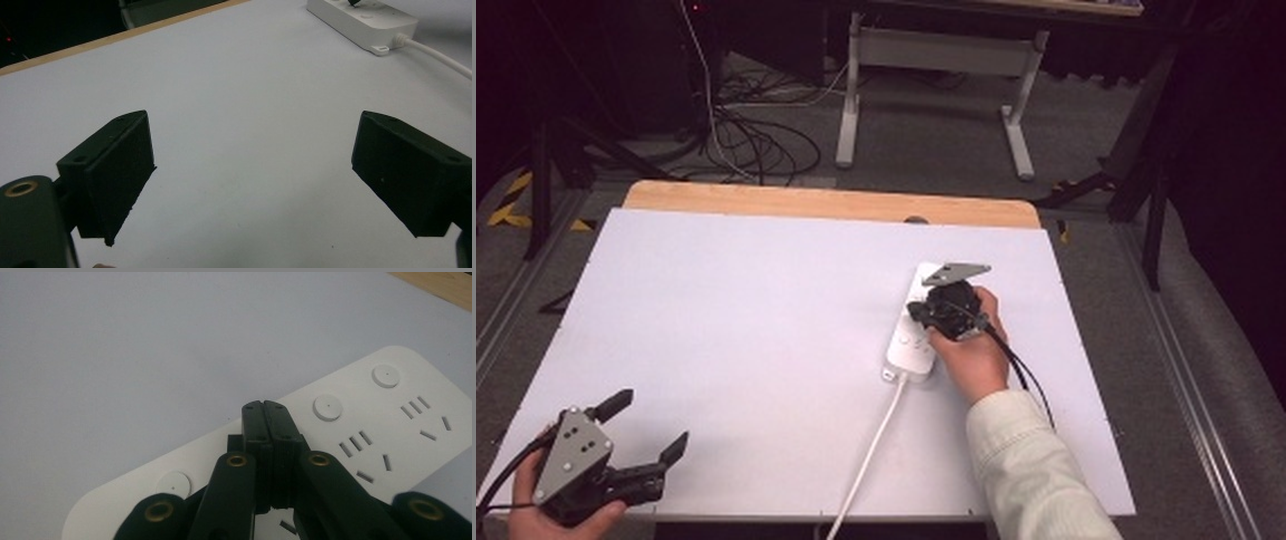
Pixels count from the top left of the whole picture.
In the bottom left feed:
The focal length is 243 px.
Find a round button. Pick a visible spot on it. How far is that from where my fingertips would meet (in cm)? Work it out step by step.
Where the fingertips would meet: pixel (254, 420), depth ≈ 11.2 cm
Round button: pixel (327, 407), depth ≈ 12.3 cm
Ahead = object depth − fingertip depth = 12.3 − 11.2 = 1.1 cm
Right of the fingertips ≈ 3.8 cm
Down from the fingertips ≈ -0.6 cm
Total distance = √(ahead² + right² + down²) = √(1.1² + 3.8² + (-0.6)²) = 4.0 cm
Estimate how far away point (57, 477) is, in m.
0.135
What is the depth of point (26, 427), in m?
0.149
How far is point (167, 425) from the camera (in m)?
0.152
